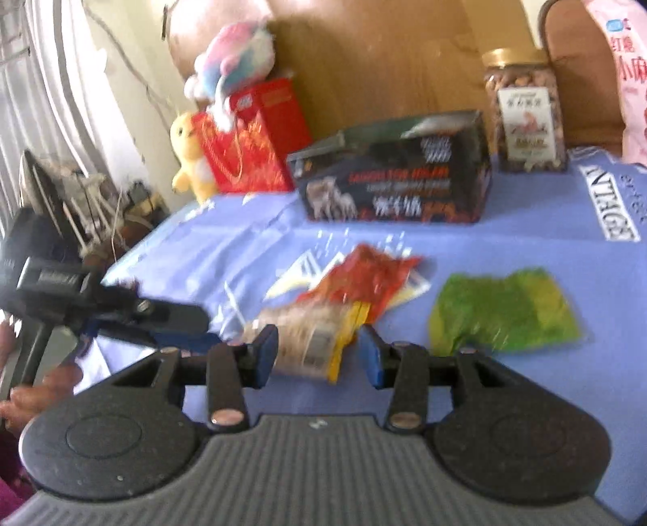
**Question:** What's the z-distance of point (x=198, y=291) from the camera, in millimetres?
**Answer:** ~305 millimetres.

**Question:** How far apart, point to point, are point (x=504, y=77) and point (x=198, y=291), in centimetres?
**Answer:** ~42 centimetres.

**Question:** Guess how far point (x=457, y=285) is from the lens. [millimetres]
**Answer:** ~170 millimetres.

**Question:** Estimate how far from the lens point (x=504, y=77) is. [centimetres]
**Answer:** ~25 centimetres.

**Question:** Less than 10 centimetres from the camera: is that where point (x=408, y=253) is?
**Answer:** No.

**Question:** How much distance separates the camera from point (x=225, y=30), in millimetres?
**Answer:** ~382 millimetres.

